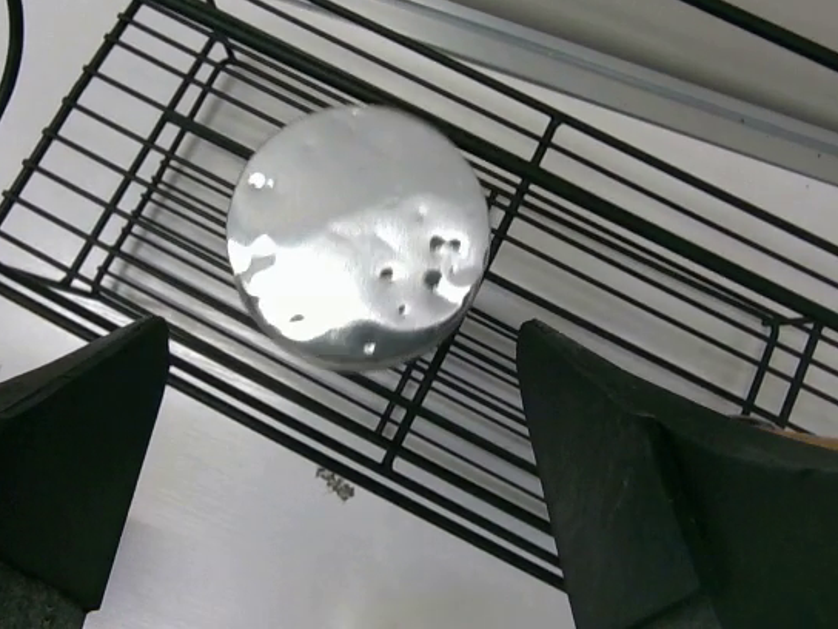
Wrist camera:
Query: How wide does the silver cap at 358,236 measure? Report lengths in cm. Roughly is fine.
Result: 6 cm.
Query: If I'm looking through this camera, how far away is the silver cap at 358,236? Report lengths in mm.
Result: 128 mm.
